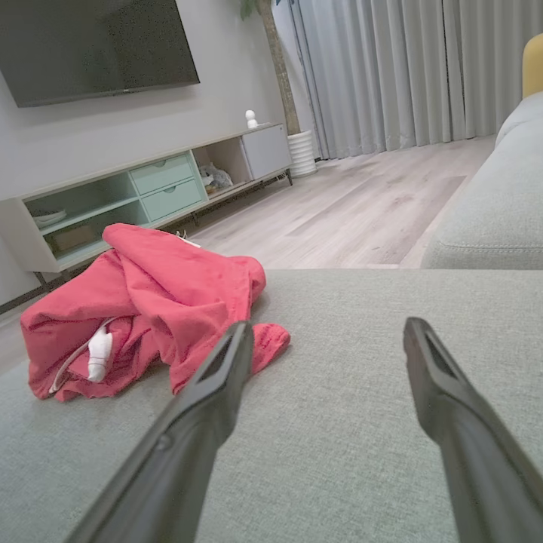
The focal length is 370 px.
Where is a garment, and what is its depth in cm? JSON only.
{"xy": [141, 309], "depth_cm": 28.5}
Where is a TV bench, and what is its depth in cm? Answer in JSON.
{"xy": [141, 196], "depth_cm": 196.2}
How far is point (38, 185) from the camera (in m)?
1.839
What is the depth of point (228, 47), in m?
2.780
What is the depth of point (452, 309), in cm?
30.9
